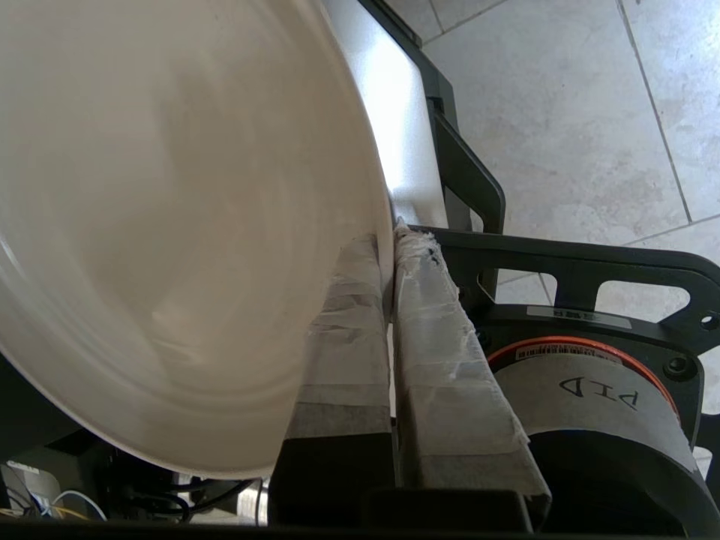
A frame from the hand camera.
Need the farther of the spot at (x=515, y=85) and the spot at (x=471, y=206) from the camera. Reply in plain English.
The spot at (x=515, y=85) is farther.
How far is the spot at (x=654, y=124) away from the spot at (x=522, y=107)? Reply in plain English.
~177mm
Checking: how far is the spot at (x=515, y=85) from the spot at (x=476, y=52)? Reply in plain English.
Close to 75mm.
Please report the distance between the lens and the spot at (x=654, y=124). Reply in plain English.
Roughly 669mm.
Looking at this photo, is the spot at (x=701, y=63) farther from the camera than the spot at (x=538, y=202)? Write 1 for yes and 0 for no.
0
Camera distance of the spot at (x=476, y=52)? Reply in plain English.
It's roughly 703mm from the lens.
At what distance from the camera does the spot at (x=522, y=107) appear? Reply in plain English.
Maybe 714mm.
